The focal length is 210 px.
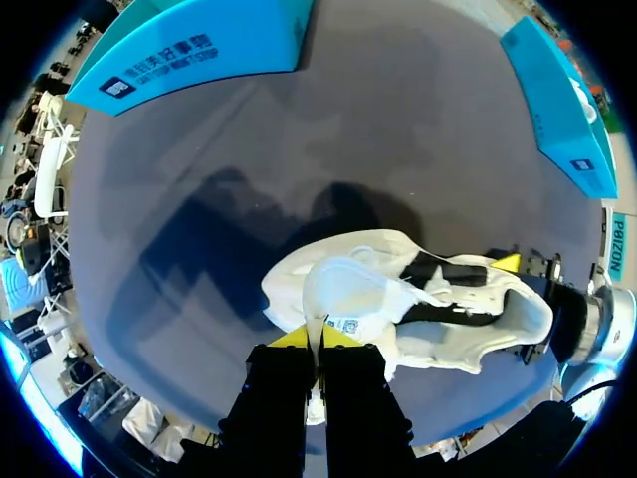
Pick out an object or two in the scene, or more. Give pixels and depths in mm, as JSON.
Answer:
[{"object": "tongue", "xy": [348, 293], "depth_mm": 129}, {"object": "shoe", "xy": [448, 330], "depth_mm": 169}]

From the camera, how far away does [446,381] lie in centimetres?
23.0

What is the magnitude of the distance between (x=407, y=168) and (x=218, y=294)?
0.833ft

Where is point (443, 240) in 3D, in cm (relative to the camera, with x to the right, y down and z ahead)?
(14.2, -0.4, 20.5)

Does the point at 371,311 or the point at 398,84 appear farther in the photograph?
the point at 398,84

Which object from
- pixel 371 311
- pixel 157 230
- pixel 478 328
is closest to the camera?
pixel 371 311

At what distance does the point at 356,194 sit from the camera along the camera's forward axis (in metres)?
0.204

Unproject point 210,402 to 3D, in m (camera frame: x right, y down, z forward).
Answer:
(-0.186, 0.278, 0.255)

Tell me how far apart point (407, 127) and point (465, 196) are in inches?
4.08

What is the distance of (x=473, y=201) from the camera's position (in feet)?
0.647

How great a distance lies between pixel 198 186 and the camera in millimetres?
209

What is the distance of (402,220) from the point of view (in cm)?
20.5

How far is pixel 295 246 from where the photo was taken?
0.213m

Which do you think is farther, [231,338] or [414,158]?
[231,338]

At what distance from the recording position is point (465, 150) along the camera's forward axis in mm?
190

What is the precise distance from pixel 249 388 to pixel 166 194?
0.250 metres

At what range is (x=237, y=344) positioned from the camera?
23.2 cm
